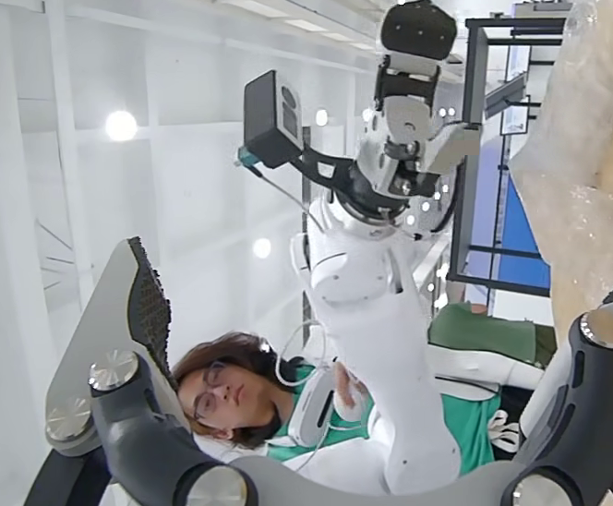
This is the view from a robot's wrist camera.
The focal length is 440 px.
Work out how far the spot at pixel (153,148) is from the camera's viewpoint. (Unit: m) approximately 4.092 m
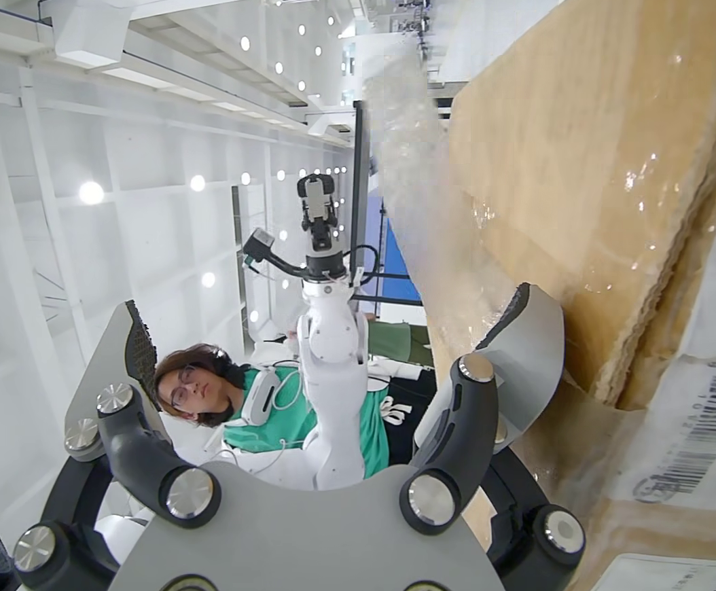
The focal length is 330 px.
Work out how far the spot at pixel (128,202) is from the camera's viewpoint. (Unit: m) approximately 3.402 m
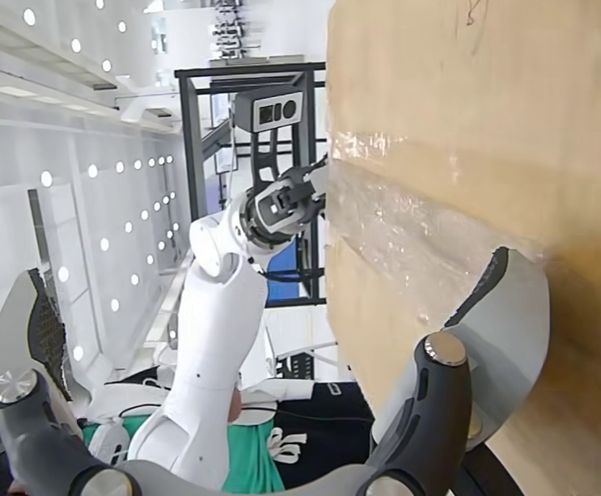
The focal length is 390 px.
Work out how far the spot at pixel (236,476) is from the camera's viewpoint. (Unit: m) approximately 0.730 m
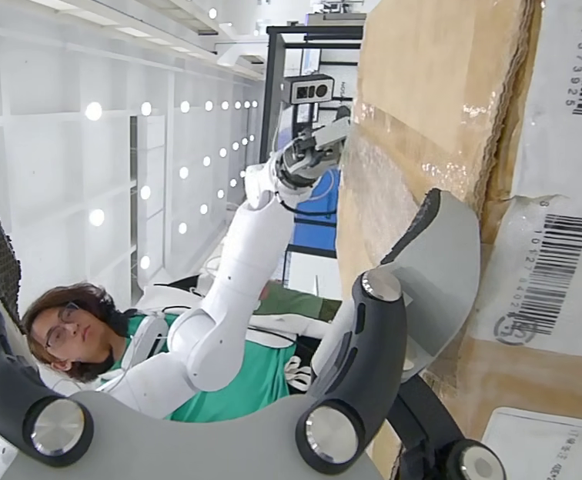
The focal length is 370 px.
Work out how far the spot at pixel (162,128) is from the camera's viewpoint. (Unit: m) approximately 5.209 m
